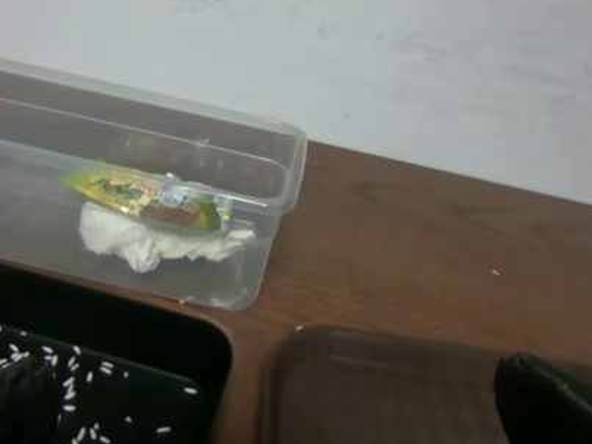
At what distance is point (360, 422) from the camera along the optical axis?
0.917 ft

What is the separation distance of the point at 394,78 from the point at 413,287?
27.5 cm

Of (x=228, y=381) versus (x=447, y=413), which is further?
(x=447, y=413)

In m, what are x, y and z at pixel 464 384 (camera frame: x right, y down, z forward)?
(0.111, 0.107, 0.322)

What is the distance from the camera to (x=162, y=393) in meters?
0.263

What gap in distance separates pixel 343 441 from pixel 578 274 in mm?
333

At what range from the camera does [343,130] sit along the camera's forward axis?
600 millimetres

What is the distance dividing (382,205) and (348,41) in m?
0.193

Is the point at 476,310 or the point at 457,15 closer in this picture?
the point at 476,310

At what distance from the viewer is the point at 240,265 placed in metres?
0.306

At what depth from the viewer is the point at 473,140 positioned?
0.597 m

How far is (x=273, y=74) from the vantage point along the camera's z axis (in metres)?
0.566

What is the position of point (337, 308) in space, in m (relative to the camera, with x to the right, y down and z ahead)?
(0.030, 0.064, 0.360)

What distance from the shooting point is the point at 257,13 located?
531 millimetres

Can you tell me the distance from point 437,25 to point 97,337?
467mm

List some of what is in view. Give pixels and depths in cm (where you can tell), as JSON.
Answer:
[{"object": "black tray", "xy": [181, 343], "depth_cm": 26.9}, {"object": "large dark brown serving tray", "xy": [390, 402], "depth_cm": 29.7}, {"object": "crumpled wrapper", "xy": [153, 210], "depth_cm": 28.2}, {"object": "clear tub", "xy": [285, 166]}]

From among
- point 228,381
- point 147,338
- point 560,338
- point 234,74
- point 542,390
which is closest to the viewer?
point 542,390

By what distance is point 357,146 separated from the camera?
610 mm
